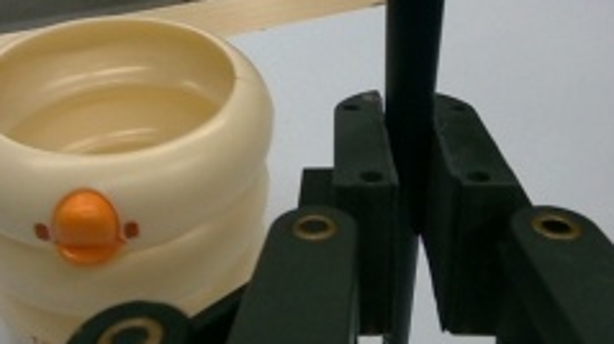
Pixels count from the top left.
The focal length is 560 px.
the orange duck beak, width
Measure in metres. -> roughly 0.021m
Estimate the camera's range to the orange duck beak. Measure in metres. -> That's 0.146m.
